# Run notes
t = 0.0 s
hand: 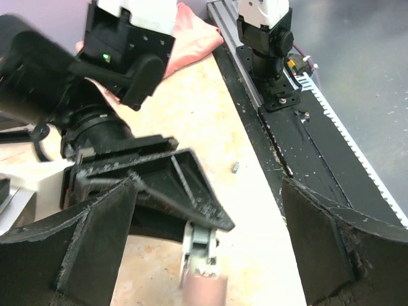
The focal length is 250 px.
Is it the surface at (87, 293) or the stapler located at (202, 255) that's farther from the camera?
the stapler located at (202, 255)
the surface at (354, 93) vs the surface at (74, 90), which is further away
the surface at (354, 93)
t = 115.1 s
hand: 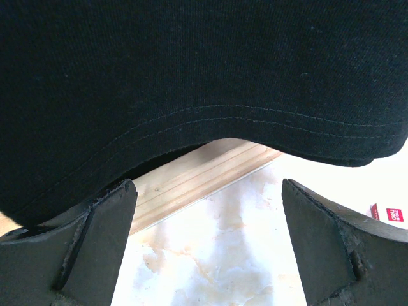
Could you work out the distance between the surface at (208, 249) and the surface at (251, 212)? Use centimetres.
around 4.9 cm
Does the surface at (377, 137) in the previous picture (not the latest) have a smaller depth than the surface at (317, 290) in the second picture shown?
no
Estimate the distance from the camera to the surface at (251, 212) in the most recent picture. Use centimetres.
around 21.7 cm
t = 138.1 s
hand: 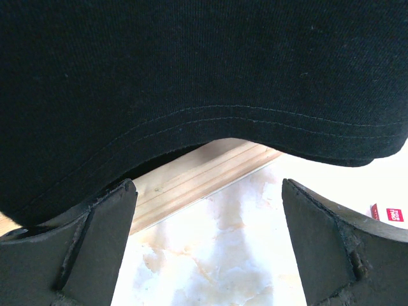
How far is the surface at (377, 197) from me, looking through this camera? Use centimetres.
around 21.0 cm
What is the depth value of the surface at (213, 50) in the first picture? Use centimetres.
around 57.8 cm
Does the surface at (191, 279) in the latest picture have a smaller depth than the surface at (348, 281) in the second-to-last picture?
no
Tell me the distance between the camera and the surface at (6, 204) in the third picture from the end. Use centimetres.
around 14.8 cm
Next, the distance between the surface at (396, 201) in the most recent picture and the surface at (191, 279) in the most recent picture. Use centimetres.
around 18.0 cm
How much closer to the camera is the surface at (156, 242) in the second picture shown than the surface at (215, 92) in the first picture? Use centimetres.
30.9 cm
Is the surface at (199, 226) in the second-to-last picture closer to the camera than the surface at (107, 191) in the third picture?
no
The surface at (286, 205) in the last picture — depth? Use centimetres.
around 13.9 cm
